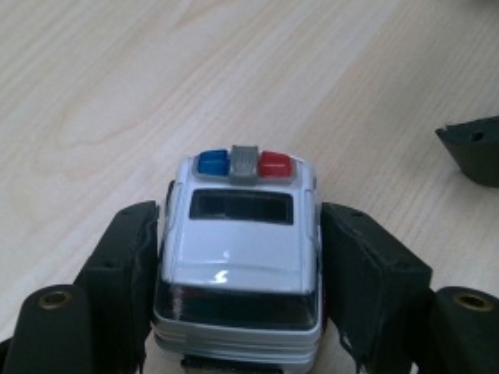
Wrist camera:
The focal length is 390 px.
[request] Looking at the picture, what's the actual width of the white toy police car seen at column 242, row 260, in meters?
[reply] 0.031 meters.
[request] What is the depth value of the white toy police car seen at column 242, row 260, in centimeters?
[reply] 7.3 centimeters.
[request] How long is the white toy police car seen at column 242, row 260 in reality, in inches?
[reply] 1.9 inches.
